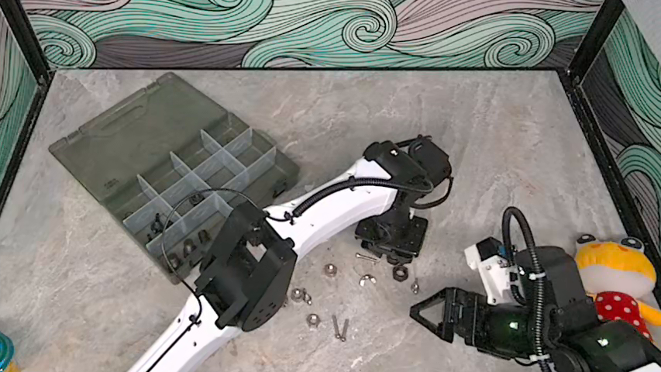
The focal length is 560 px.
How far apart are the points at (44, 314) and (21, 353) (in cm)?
6.2
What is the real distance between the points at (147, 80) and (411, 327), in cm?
72.8
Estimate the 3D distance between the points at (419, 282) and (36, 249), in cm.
65.1
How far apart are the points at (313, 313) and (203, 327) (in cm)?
29.6
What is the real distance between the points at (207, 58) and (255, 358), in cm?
64.7
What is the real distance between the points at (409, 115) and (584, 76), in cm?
43.5
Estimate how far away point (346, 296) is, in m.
0.91
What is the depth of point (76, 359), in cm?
84.6
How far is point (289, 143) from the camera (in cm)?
111.3
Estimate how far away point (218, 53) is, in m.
1.24
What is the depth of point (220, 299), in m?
0.65
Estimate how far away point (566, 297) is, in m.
0.63
